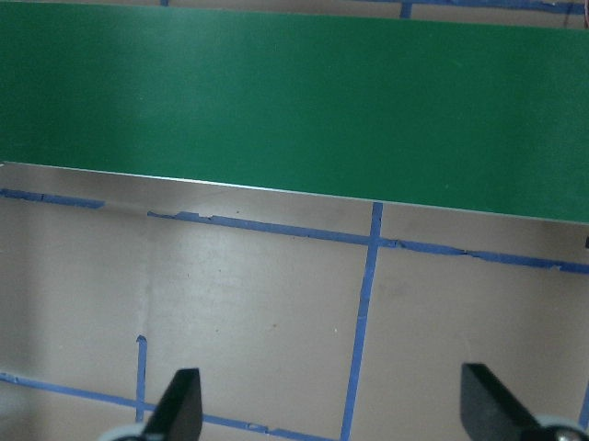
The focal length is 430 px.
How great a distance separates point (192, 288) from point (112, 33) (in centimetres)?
26.9

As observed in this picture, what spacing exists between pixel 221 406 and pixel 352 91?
1.252 ft

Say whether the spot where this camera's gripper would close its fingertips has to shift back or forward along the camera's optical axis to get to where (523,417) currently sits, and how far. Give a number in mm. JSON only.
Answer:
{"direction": "back", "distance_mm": 50}

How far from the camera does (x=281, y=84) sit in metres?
0.364

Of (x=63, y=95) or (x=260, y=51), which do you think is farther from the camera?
(x=63, y=95)

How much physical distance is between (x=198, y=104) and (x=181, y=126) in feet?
0.081

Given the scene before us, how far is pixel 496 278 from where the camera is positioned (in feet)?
1.417

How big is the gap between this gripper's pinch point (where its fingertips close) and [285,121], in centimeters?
25.2

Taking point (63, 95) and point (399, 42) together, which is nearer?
point (399, 42)

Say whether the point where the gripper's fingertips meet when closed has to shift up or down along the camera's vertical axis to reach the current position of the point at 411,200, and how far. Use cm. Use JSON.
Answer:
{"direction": "up", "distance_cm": 7.4}

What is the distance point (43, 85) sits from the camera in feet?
1.300

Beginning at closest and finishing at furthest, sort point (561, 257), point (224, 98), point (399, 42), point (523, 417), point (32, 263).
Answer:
point (523, 417)
point (399, 42)
point (224, 98)
point (561, 257)
point (32, 263)

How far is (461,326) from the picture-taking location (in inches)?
17.51

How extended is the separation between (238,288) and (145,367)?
156mm

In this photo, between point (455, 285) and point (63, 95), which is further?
point (455, 285)

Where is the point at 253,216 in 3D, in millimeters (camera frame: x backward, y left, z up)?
(-461, 46, 5)

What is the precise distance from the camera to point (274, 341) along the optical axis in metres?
0.479

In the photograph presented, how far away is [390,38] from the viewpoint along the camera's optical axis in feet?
1.128

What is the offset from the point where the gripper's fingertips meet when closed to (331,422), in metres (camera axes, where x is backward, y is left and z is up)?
(-0.323, -0.028, -0.170)

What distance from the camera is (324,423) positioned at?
485 mm

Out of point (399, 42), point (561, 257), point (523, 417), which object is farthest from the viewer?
point (561, 257)

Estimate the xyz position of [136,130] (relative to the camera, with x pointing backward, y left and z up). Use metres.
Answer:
(-0.389, 0.145, 0.082)

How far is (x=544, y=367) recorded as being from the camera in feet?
1.437

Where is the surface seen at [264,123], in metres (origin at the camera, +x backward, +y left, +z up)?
(-0.370, 0.028, 0.084)

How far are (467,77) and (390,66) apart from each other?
61mm

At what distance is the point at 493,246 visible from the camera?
42.8 cm

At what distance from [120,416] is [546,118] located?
55.7cm
